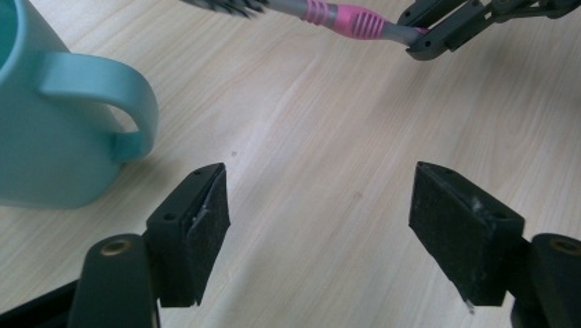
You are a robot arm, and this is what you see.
At what distance from the camera does point (211, 42) appear? Round it.
Answer: 22cm.
At what distance from the camera does point (387, 152) appear? Round it.
Answer: 21cm.
At what distance from the camera does point (29, 112) appear? Round it.
Answer: 10cm.
At what distance from the camera does point (242, 157) appear? Round it.
Answer: 20cm.
At what distance from the camera does point (493, 130) appear? Round it.
Answer: 23cm.
At what distance from the camera does point (182, 199) appear? Round it.
Answer: 8cm.
